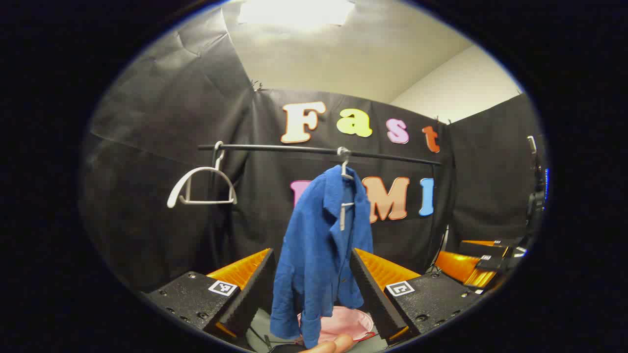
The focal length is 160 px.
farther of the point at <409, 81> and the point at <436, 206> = the point at <409, 81>
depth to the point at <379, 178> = 84.8 cm
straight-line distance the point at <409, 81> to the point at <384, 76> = 40.3 cm
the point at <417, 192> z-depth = 88.4 cm
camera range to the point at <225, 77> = 47.6 cm
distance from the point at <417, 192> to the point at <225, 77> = 131.9 cm
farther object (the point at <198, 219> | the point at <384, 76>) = the point at <384, 76>
